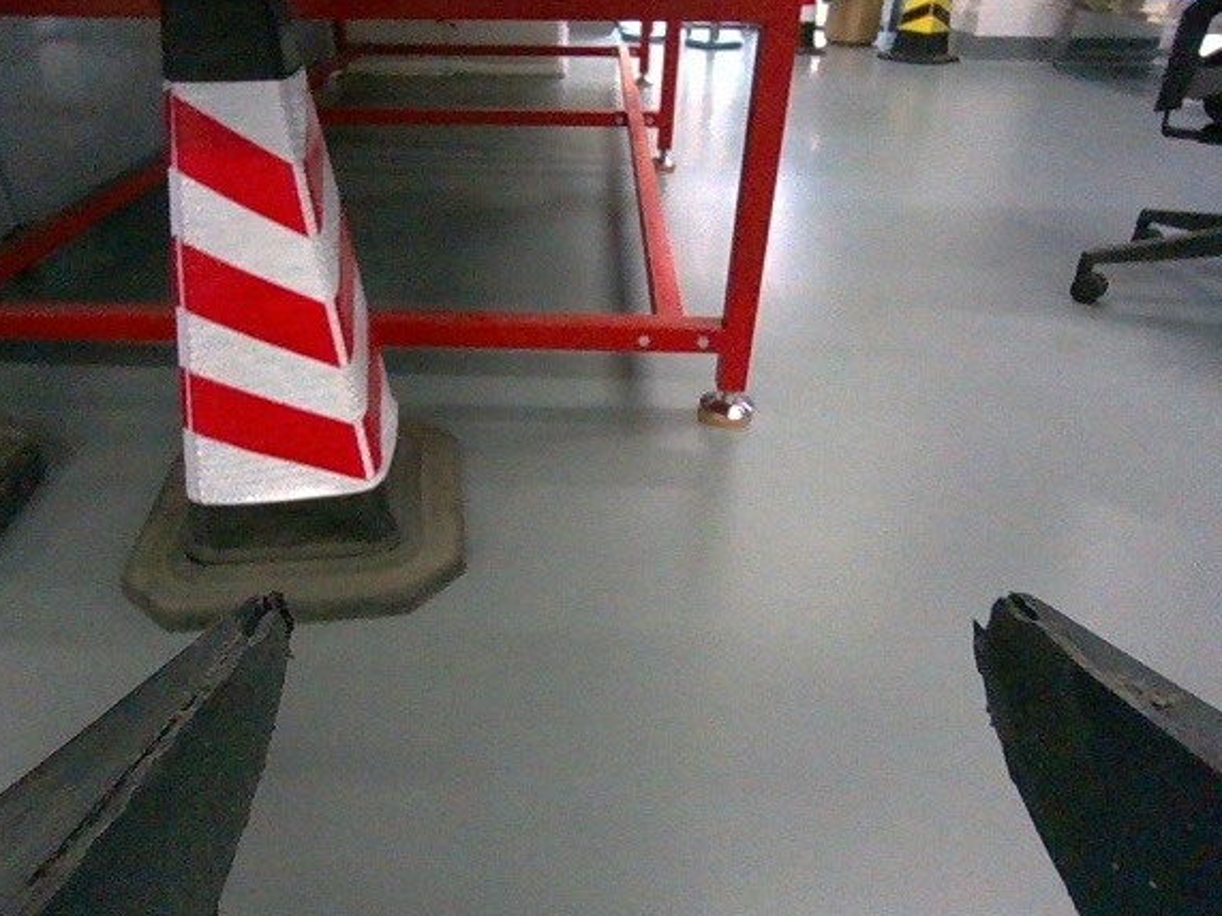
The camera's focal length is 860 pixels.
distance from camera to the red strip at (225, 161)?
Around 760 mm

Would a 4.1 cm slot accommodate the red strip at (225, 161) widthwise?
No

